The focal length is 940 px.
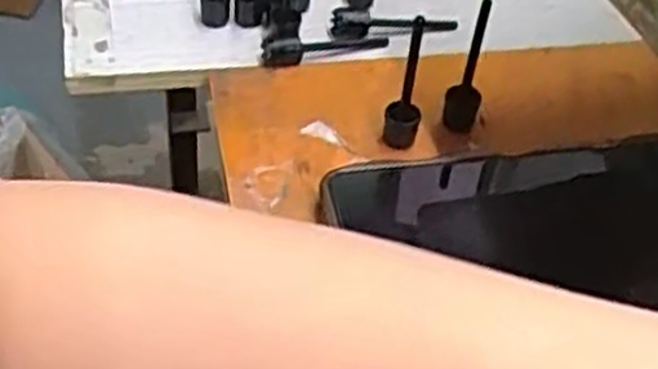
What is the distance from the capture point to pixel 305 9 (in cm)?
46.3

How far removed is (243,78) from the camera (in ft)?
1.410

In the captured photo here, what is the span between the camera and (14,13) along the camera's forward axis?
1.531m

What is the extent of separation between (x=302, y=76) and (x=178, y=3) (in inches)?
3.22

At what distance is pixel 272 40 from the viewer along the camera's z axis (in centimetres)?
43.1

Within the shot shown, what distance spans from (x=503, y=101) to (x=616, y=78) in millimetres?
59

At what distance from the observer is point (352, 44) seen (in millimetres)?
449

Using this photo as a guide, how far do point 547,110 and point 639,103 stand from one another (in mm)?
43

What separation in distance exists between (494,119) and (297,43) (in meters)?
0.097

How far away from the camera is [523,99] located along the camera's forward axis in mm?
423

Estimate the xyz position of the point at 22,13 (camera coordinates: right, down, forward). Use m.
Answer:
(-0.507, -0.283, 1.529)

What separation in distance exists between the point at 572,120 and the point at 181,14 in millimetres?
190

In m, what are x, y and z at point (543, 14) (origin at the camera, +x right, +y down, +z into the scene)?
(0.113, -0.090, 0.507)

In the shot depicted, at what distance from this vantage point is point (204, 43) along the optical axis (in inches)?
17.37

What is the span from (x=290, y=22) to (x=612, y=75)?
149 mm

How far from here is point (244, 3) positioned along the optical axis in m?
0.447

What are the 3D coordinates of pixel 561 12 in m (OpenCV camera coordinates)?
(0.123, -0.092, 0.509)

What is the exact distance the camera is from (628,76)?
1.445ft
